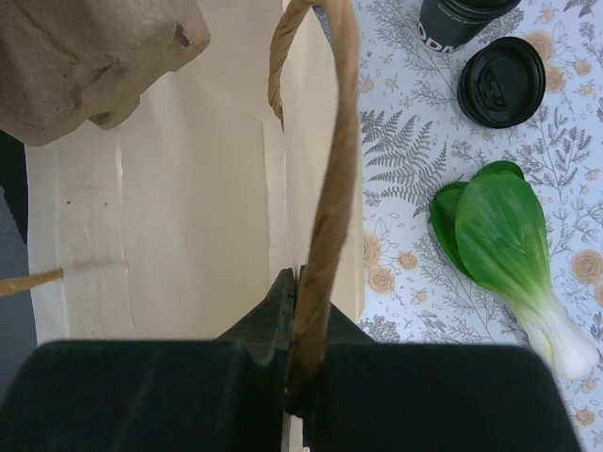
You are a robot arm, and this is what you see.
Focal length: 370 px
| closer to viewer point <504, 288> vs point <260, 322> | Point <260, 322>. |
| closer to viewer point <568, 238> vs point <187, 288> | Point <187, 288>. |
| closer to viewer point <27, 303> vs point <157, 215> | Point <157, 215>. |
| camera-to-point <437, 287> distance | 17.0 in. |
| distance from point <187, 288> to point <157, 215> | 2.4 in. |
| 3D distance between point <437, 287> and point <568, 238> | 6.4 in. |
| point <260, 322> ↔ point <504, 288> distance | 14.3 in. |
